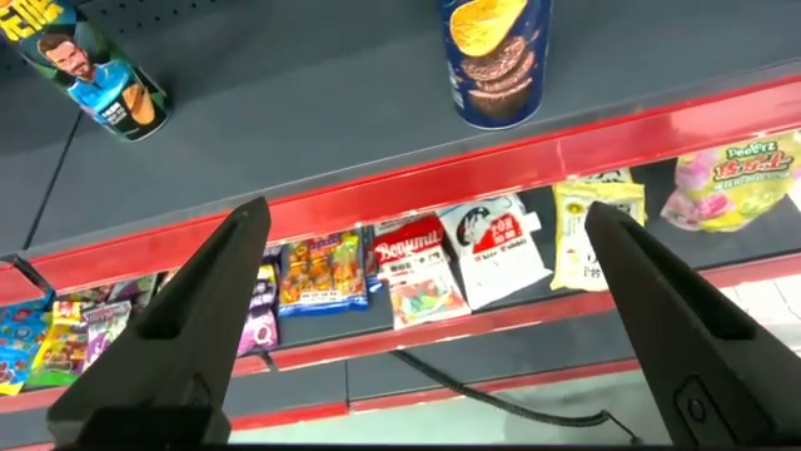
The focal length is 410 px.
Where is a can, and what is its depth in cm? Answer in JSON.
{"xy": [59, 43], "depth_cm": 30.9}
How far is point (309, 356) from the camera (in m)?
0.70
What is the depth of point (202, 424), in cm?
6.3
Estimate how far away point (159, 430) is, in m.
0.06
